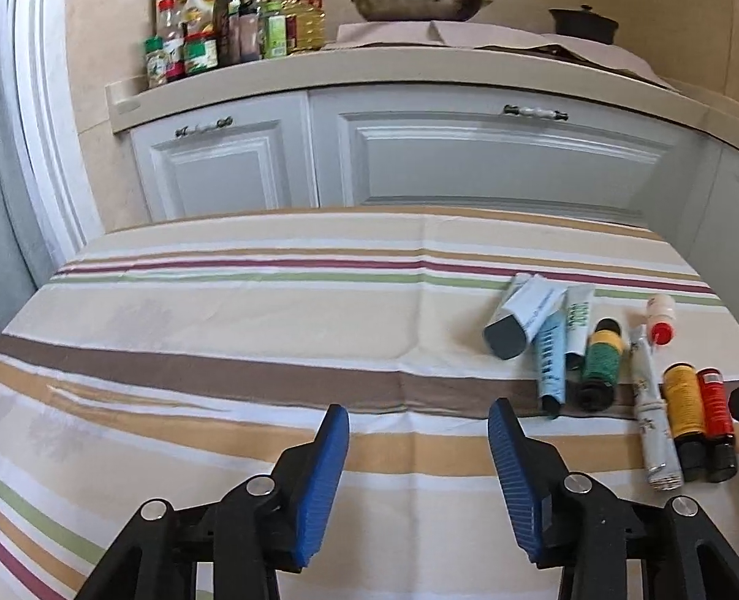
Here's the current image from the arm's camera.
depth of the surface at x=425, y=46 - 50 centimeters.
depth reading for the surface at x=401, y=575 - 12 centimeters.
depth difference (the surface at x=324, y=190 farther than the surface at x=628, y=245) - 36 centimeters.
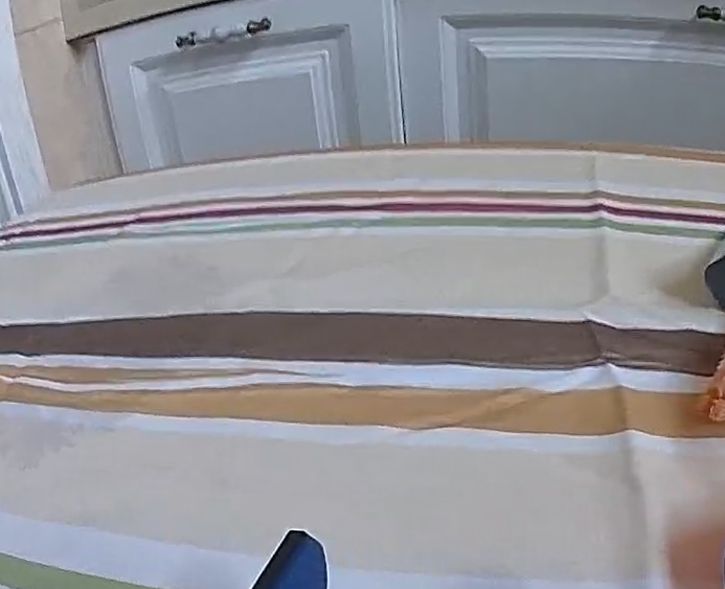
depth of the surface at x=647, y=255 - 29 centimeters.
depth reading for the surface at x=28, y=122 - 66 centimeters.
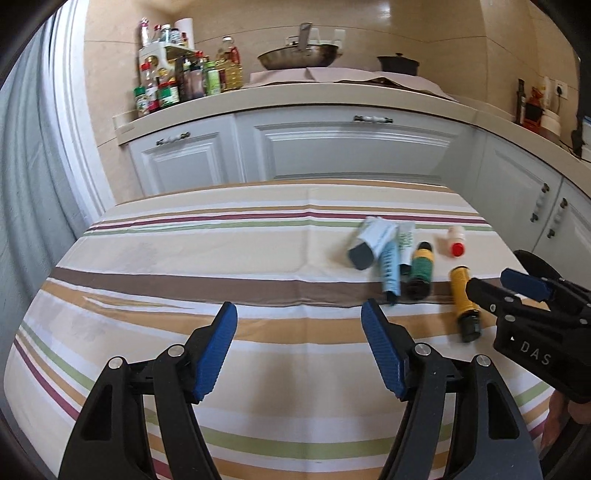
depth of the surface at x=245, y=353 - 15 centimeters.
depth reading for the surface at x=305, y=87 - 49 centimeters.
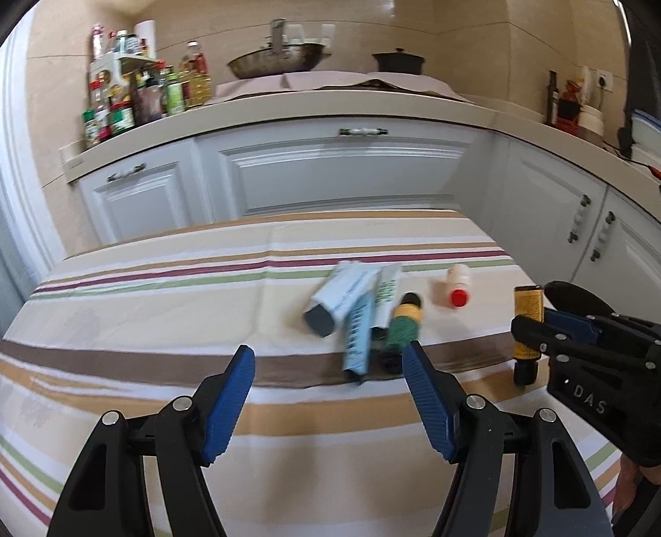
depth of the surface at x=260, y=455 - 13 centimeters.
depth reading for the surface at x=441, y=376 - 9 centimeters.
